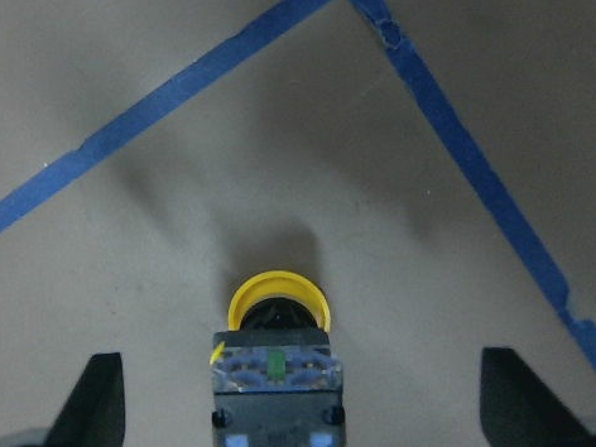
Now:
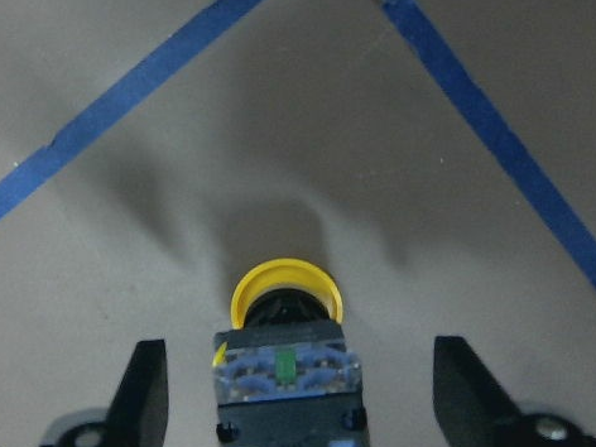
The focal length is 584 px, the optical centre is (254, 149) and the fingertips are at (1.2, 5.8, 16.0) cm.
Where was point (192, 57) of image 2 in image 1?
[213, 81]
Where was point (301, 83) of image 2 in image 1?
[307, 118]
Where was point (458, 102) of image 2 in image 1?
[447, 142]
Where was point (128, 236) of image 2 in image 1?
[141, 239]
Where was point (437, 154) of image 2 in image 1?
[424, 187]
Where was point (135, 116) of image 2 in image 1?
[157, 130]
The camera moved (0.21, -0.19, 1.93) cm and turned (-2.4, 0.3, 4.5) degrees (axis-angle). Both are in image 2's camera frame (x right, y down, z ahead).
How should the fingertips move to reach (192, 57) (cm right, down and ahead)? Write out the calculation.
Match in image 1: (213, 81)
Lens distortion: small, but the shift is too small to rely on once the turn is undone
Estimated depth ≈ 18.6 cm
Right of the camera = (x - centre x) * depth / focal length = (192 - 254) * 18.6 / 584 = -2.0 cm
Down from the camera = (y - centre y) * depth / focal length = (57 - 149) * 18.6 / 584 = -2.9 cm
From the fingertips = (right, down, depth) - fingertips = (-2.0, -2.9, 18.6) - (1.2, 5.8, 16.0) = (-3.2, -8.7, 2.6) cm
Between the fingers? no
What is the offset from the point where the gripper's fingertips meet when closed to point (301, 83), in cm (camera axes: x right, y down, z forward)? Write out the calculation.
Match in image 1: (307, 118)
Lens distortion: small
Without the rotation = (307, 118) rotated by (2.4, -0.3, -4.5) degrees = (301, 89)
Shift in y = 89 - 83 = 6 px, too small to triangulate
Estimated depth ≈ 18.6 cm
Right of the camera = (x - centre x) * depth / focal length = (301 - 254) * 18.6 / 584 = 1.5 cm
Down from the camera = (y - centre y) * depth / focal length = (83 - 149) * 18.6 / 584 = -2.1 cm
From the fingertips = (right, down, depth) - fingertips = (1.5, -2.1, 18.6) - (1.2, 5.8, 16.0) = (0.3, -7.9, 2.6) cm
Between the fingers? no
